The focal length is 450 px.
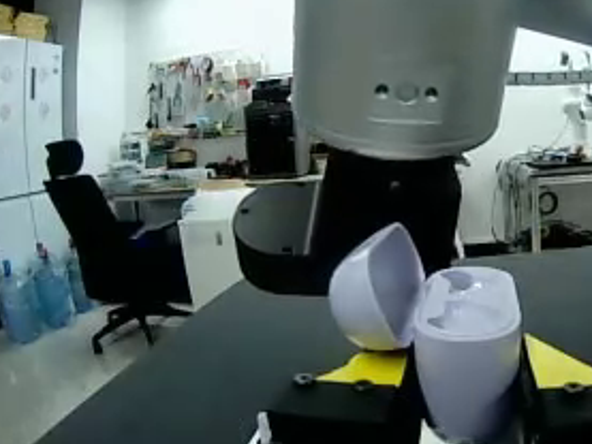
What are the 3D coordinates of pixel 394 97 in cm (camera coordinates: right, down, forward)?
(3.4, -4.4, 15.3)

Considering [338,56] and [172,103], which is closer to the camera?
[338,56]

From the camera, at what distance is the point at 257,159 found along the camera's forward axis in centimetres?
290.1

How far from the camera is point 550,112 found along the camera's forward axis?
2.637 metres

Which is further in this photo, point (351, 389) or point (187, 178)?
point (187, 178)

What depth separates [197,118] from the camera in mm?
3514

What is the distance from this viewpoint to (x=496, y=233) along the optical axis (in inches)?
115.07

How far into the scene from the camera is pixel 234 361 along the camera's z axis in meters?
0.446

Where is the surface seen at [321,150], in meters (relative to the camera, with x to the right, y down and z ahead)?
(0.164, -0.463, 2.942)

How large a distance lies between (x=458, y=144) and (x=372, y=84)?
0.139 feet

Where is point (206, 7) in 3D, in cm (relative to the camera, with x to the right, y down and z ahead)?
(-86.4, -167.5, 341.0)

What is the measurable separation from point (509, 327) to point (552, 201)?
3022mm

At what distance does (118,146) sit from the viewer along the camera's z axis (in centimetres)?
370.8

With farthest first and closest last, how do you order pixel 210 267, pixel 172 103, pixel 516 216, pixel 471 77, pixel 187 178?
pixel 172 103 > pixel 187 178 > pixel 516 216 > pixel 210 267 > pixel 471 77

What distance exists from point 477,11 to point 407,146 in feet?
0.184

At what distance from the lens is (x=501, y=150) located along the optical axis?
2802 mm

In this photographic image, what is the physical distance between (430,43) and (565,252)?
1.991 feet

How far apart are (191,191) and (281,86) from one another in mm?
882

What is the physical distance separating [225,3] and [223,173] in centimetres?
136.4

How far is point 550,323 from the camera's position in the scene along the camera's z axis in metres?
0.402

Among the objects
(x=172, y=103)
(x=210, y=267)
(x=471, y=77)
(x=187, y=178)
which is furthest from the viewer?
(x=172, y=103)

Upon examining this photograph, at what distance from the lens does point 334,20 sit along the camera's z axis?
0.493 ft

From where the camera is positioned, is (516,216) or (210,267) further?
(516,216)
